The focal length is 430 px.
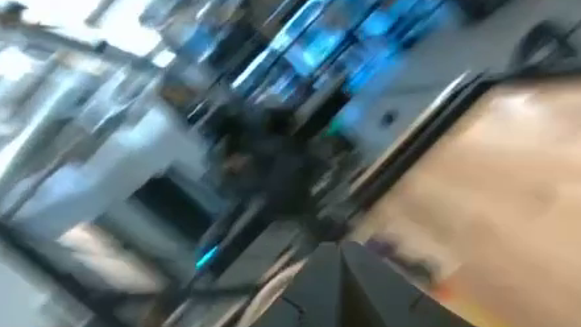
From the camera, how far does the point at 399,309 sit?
68mm

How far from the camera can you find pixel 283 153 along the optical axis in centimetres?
55.3

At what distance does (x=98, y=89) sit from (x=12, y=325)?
2.342m

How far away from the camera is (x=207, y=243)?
128.7 cm

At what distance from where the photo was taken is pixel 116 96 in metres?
4.437

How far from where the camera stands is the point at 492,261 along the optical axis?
378 millimetres

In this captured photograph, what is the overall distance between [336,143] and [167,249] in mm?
4525

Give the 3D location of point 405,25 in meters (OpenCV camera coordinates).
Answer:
(1.240, -1.481, 4.649)

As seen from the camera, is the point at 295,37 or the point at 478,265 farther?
the point at 295,37

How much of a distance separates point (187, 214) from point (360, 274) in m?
4.927

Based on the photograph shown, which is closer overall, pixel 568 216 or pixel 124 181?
pixel 568 216

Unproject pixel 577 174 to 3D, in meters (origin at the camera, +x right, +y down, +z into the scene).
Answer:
(0.259, 0.010, 0.376)

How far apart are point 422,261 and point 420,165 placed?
9.68 inches

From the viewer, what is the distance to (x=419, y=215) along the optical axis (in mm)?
553

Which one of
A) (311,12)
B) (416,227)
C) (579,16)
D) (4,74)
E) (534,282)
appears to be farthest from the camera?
(311,12)

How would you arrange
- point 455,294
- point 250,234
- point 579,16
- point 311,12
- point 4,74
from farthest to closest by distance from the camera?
point 311,12, point 4,74, point 579,16, point 250,234, point 455,294

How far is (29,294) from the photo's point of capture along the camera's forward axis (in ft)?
12.873

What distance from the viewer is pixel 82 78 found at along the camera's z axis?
4.315 m

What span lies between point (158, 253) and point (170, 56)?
85.28 inches

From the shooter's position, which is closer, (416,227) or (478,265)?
(478,265)

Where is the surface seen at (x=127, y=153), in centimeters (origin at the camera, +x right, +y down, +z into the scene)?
(-177.0, -10.3, 467.5)

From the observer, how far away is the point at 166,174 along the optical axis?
478.8 cm

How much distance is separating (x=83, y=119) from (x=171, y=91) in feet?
3.023
